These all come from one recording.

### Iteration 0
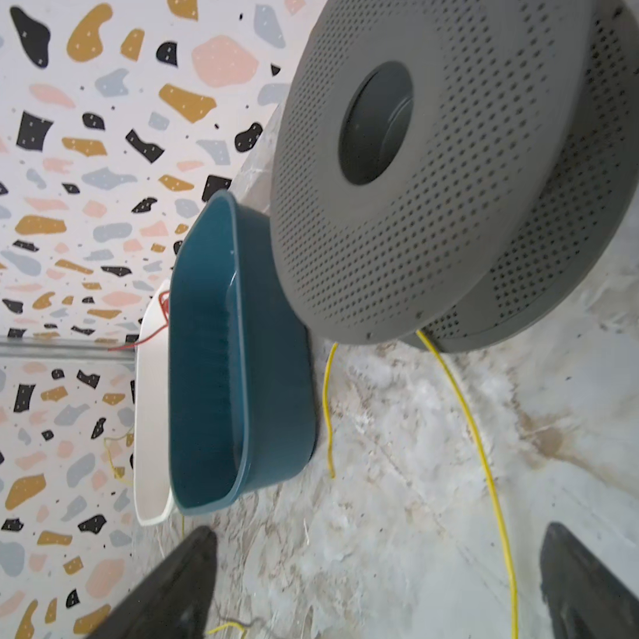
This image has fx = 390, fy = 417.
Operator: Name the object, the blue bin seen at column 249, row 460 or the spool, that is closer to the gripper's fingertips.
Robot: spool

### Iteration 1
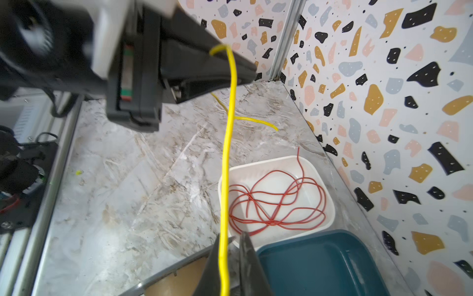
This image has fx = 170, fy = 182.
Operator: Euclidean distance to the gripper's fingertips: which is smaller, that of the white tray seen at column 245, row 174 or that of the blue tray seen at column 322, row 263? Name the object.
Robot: white tray
